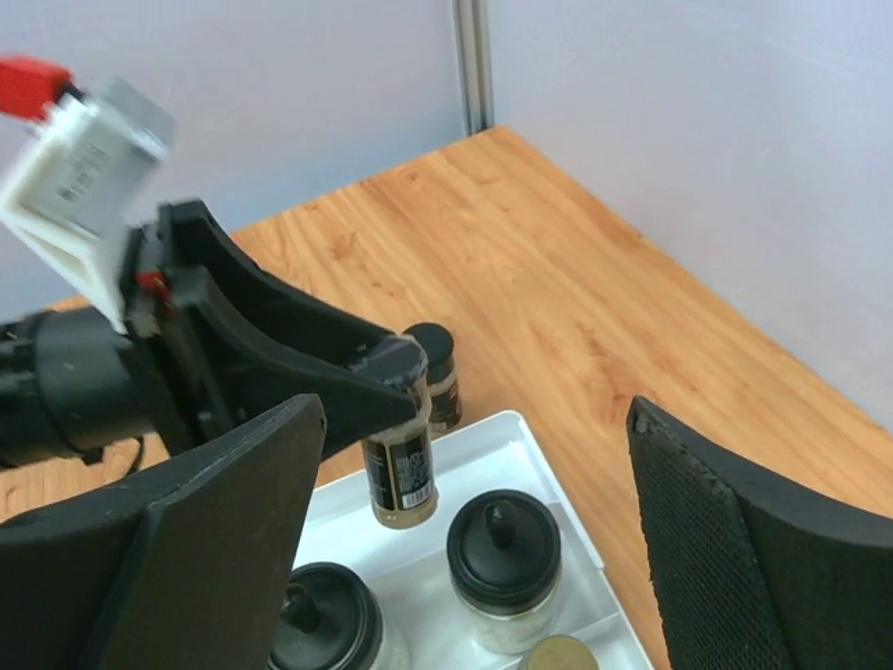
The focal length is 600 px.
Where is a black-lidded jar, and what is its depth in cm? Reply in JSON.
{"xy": [504, 531], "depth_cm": 30.9}
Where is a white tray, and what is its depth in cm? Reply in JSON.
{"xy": [487, 457], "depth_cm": 47.4}
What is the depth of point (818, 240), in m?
0.450
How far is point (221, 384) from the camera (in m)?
0.224
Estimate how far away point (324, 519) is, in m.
0.448
